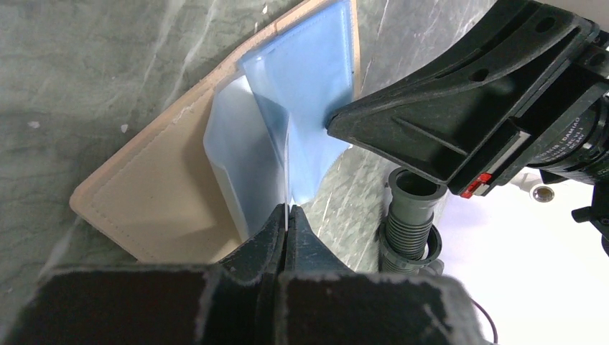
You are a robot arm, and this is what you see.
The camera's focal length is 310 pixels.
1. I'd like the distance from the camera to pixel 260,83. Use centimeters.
13.5 centimeters
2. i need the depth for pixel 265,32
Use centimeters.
13.4 centimeters
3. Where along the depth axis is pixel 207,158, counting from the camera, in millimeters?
129 millimeters
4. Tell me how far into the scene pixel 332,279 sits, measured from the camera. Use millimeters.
33 millimeters
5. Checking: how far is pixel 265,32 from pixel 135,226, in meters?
0.095 meters
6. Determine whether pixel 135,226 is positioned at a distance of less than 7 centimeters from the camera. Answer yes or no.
No
